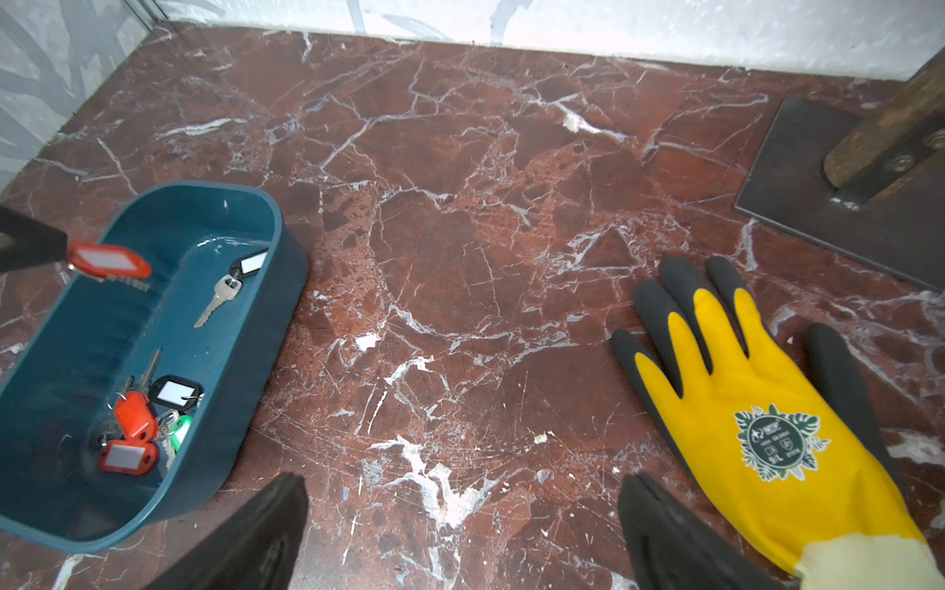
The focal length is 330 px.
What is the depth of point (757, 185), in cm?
29.2
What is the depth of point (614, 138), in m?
0.334
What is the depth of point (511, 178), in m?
0.331
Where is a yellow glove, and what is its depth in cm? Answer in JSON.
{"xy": [782, 468], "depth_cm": 19.5}
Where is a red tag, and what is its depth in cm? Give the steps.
Position in the image: (133, 412)
Opposite edges: (125, 393), (145, 442)
Size in pixels = √((145 - 125)² + (442 - 393)²) = 53 px
Actual size ≈ 4.7 cm
Distance = focal length × actual size / size in pixels = 330 × 4.7 / 53 = 29.3 cm
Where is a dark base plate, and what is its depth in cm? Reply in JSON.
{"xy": [799, 203], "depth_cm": 28.1}
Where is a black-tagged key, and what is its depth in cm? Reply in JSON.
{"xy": [247, 265], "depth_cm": 32.6}
